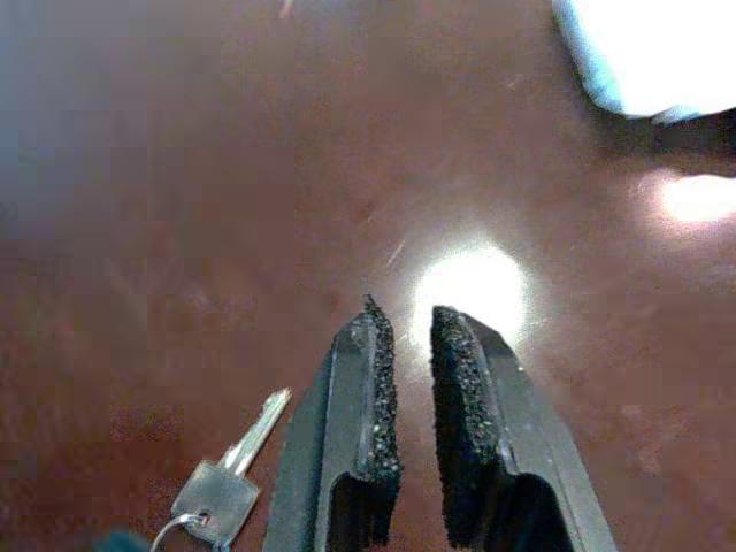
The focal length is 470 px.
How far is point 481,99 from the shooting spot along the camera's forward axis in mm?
246

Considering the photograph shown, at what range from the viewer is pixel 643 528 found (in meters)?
0.132

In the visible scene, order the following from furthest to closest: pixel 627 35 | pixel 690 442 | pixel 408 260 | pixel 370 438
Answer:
pixel 627 35
pixel 408 260
pixel 690 442
pixel 370 438

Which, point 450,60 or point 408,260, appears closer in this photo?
point 408,260

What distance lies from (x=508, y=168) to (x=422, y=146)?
0.140 feet

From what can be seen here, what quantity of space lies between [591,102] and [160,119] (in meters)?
0.226

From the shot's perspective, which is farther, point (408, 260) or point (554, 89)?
point (554, 89)

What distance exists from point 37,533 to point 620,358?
7.66 inches

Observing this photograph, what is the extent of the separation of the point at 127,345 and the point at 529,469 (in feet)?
0.491

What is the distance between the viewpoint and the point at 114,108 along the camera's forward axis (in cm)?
24.2

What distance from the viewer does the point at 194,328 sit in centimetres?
17.0

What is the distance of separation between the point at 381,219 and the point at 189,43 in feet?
0.581

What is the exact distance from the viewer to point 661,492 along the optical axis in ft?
0.451

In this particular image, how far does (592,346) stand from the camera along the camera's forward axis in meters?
0.165

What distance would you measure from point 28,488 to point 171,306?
0.070 m

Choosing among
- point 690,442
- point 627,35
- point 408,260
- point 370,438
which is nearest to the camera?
point 370,438

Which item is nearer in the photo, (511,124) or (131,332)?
(131,332)

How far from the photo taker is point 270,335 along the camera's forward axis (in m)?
0.169

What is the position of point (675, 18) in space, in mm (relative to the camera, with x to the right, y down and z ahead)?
(159, -129, 236)

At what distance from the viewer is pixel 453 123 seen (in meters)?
0.235

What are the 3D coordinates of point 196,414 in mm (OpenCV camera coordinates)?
(-57, 48, 153)

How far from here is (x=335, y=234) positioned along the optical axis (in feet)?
0.642

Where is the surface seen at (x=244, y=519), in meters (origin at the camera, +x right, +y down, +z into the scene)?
(-0.036, 0.074, 0.135)
